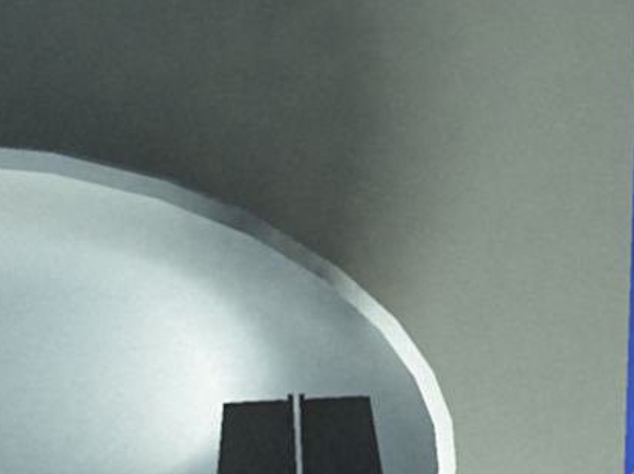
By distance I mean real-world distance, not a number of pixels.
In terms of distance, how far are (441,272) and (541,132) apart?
37mm

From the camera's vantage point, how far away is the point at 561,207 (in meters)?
0.135

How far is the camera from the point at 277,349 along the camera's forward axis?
140 millimetres

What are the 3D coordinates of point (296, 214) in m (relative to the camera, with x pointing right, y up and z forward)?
(-0.004, 0.005, 0.129)

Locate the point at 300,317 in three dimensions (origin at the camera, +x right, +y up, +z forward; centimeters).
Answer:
(-0.3, -1.6, 12.7)

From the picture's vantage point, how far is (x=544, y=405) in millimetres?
171

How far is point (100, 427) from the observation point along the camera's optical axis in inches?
6.02

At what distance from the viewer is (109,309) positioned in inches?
5.22

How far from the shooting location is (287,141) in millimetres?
120

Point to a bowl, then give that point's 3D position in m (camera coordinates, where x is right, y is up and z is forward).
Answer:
[65,379], at (-0.058, -0.033, 0.143)

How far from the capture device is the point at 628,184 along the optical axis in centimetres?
13.4

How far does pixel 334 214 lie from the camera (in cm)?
13.0
